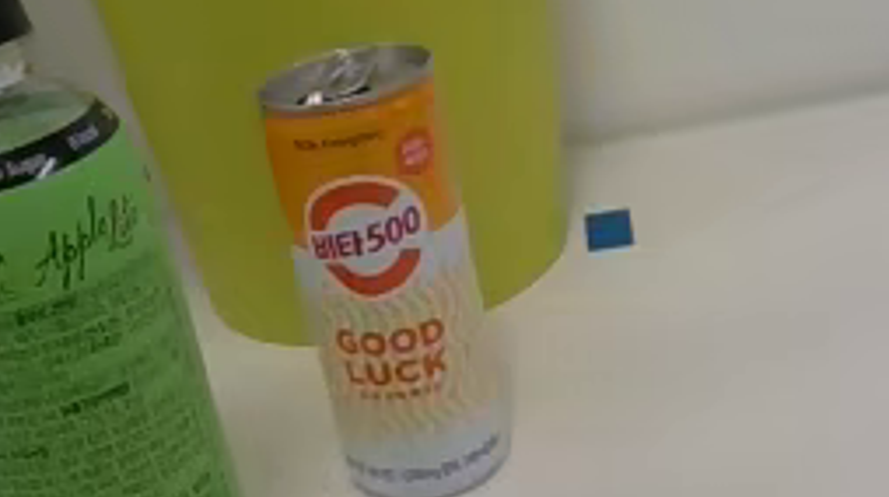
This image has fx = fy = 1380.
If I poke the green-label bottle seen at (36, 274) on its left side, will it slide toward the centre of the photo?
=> Yes.
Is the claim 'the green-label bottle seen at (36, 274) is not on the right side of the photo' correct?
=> Yes.
